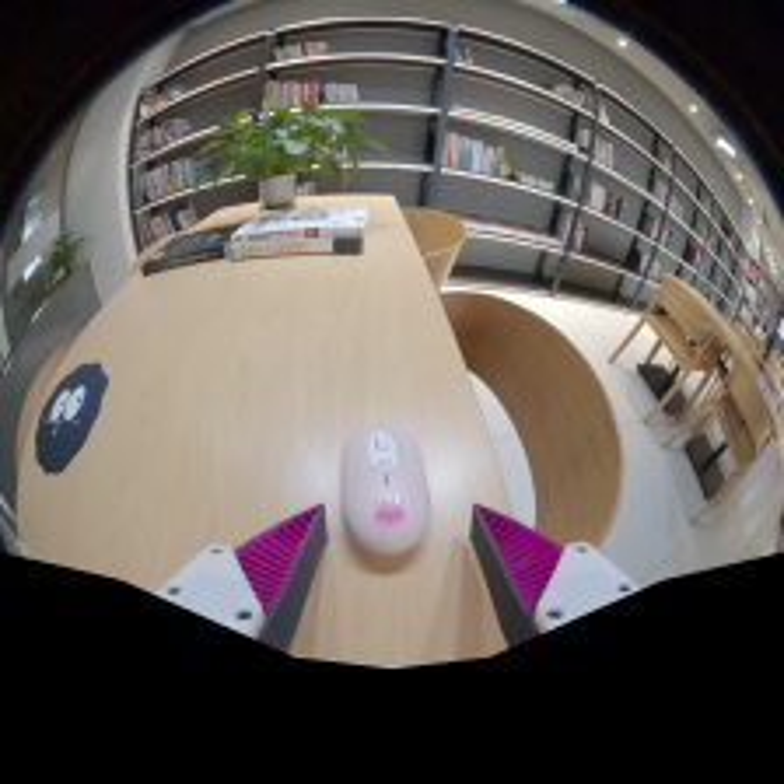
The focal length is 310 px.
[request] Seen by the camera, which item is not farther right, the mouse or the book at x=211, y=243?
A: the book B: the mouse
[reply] A
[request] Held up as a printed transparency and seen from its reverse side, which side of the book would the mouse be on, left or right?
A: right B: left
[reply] B
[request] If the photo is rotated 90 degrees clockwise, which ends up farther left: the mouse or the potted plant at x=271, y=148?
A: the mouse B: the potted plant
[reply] A
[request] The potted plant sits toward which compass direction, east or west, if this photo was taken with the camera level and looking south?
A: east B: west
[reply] A
